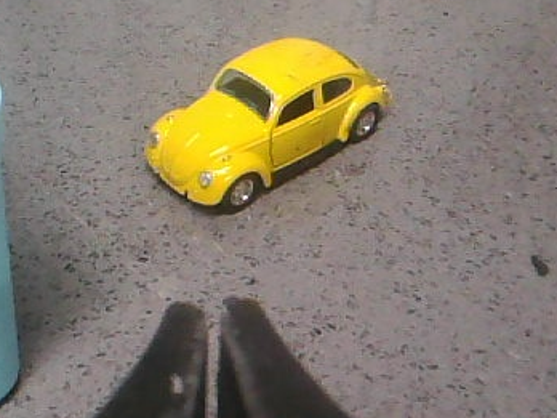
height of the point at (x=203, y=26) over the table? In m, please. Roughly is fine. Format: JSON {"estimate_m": 0.00}
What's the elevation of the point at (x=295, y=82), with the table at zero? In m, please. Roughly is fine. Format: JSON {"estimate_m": 0.04}
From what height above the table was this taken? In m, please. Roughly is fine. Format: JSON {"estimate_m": 0.20}
